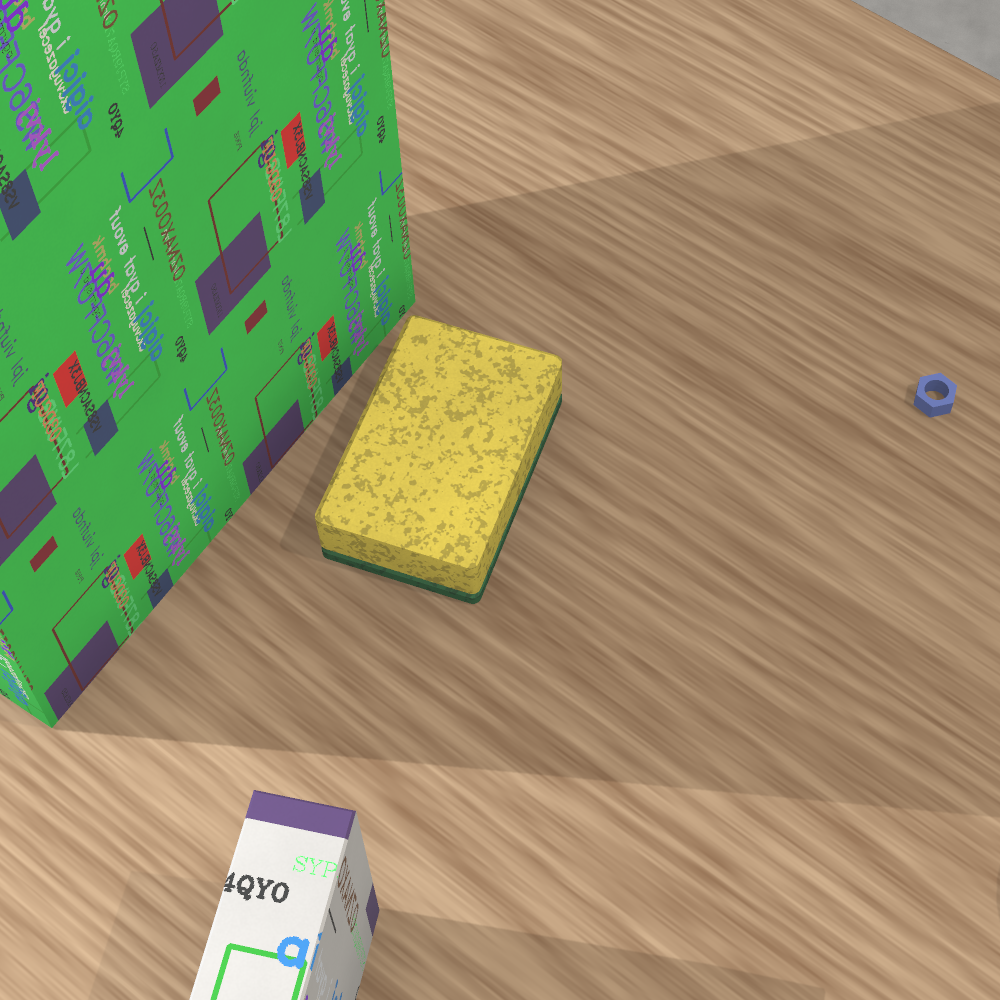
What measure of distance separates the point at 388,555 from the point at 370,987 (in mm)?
137

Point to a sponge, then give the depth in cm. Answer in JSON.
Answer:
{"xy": [441, 459], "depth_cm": 64.4}

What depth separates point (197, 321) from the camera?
579 millimetres

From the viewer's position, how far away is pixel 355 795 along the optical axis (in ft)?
2.019

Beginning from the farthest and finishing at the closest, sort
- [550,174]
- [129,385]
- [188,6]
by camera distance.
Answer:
[550,174] → [129,385] → [188,6]

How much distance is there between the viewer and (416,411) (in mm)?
654

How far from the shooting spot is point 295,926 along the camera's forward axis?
509mm

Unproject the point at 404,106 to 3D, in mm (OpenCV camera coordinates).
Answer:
(-37, -151, 757)

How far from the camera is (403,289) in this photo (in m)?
0.695

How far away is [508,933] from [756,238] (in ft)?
0.903

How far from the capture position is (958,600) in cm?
64.5

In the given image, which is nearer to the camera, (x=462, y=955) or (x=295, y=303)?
(x=462, y=955)

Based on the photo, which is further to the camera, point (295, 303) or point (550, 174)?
point (550, 174)

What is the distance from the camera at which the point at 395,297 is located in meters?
0.693

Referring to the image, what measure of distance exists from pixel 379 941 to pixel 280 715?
81mm

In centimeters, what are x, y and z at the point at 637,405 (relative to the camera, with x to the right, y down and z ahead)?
(4.8, -3.3, 68.6)

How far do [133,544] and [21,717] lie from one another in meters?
0.070

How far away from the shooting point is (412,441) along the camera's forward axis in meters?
0.648
